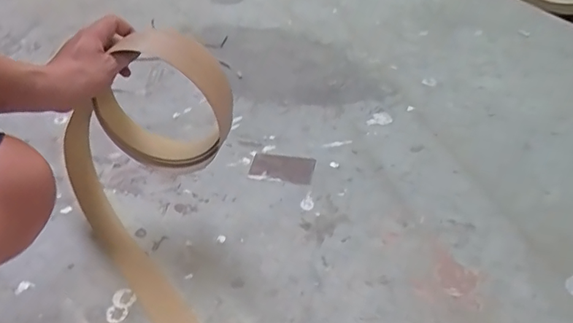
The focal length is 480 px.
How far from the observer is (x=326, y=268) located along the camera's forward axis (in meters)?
0.724

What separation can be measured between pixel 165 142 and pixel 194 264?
0.620ft

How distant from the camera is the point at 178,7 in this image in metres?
1.533

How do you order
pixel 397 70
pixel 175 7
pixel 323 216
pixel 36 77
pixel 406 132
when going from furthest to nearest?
1. pixel 175 7
2. pixel 397 70
3. pixel 406 132
4. pixel 323 216
5. pixel 36 77

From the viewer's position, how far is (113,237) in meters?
0.767

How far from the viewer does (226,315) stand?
66.5cm

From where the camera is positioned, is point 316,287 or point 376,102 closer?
point 316,287

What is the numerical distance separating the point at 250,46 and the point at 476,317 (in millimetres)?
904

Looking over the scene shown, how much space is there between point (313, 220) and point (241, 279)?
0.166 m

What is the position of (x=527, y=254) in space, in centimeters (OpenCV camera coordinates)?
(36.8, 14.2, 73.7)

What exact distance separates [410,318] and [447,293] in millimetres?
73

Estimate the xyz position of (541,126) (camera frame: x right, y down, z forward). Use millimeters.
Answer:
(517, -72, 979)

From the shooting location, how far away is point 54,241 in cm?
77.4

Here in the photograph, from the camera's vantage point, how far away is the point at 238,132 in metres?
1.023

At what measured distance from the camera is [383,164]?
0.932m

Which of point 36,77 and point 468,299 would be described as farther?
point 468,299

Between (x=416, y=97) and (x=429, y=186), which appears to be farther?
(x=416, y=97)

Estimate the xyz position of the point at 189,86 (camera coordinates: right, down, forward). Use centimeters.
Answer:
(-22.2, -17.1, 111.0)

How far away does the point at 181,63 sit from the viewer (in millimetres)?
584

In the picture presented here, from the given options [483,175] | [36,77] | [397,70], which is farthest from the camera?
[397,70]

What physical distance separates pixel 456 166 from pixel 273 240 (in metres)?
0.363

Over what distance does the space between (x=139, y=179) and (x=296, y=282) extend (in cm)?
36.8

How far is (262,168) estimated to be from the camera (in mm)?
917
